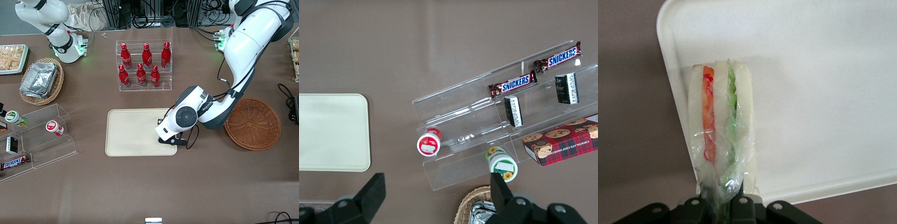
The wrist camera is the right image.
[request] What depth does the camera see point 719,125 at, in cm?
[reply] about 13.4 centimetres
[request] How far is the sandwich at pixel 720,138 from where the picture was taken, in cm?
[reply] about 13.1 centimetres
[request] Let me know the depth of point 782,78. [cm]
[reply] about 23.3 centimetres
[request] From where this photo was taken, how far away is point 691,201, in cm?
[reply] about 11.6 centimetres
